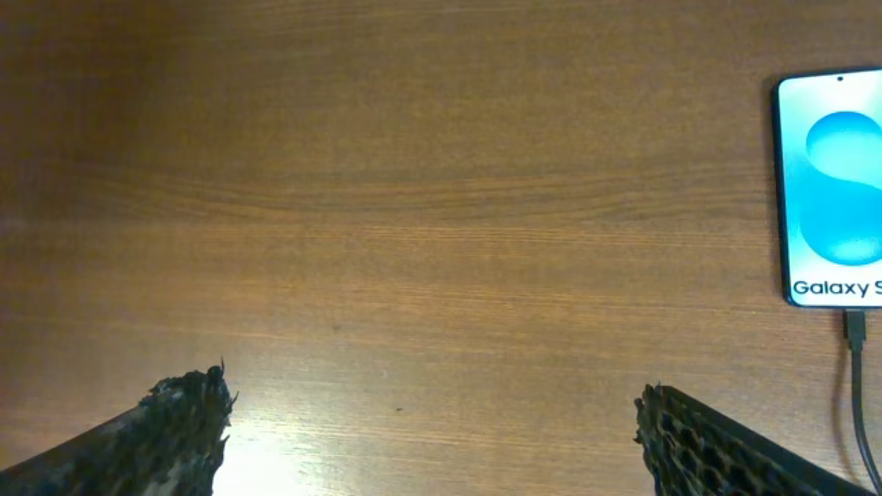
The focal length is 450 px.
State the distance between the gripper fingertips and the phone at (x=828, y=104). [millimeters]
About 360 millimeters.
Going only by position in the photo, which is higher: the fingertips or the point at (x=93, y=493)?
The fingertips.
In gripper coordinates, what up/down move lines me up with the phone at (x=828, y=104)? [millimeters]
Up by 28 millimeters.
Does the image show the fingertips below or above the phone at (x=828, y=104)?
Below.
